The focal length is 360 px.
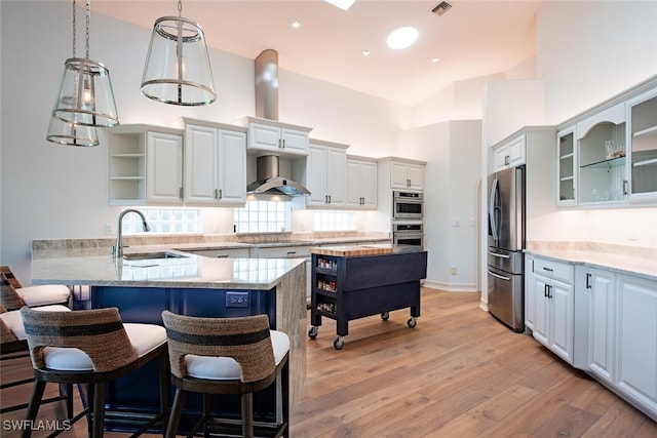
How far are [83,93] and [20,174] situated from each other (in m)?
2.24

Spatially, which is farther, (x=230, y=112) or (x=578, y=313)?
(x=230, y=112)

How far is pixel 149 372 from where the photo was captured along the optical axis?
200 centimetres

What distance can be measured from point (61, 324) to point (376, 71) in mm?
5736

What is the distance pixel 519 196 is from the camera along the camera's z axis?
3902 millimetres

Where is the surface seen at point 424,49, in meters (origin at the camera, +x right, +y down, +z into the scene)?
(1.48, -2.61, 5.46)

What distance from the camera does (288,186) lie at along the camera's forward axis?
193 inches

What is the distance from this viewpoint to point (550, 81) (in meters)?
4.45

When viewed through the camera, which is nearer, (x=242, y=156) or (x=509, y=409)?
(x=509, y=409)

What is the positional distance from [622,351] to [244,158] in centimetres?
420

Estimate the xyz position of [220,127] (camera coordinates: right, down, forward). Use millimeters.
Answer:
(-1360, -1147, 4457)

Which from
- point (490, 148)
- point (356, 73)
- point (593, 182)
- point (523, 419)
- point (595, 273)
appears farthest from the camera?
point (356, 73)

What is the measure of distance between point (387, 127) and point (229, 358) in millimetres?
6252

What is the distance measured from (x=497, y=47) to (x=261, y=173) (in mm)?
4103

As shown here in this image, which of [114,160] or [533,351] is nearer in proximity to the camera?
[533,351]

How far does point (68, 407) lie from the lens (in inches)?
81.7

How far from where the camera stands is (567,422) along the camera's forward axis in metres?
2.19

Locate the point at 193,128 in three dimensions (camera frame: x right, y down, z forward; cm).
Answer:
(-162, -108, 425)

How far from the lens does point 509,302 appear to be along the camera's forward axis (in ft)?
13.1

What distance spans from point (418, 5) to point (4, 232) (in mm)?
5259

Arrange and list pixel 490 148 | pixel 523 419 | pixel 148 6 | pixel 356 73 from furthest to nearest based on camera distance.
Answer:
pixel 356 73, pixel 490 148, pixel 148 6, pixel 523 419

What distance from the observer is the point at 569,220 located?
3824mm

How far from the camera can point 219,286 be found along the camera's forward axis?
1714 mm
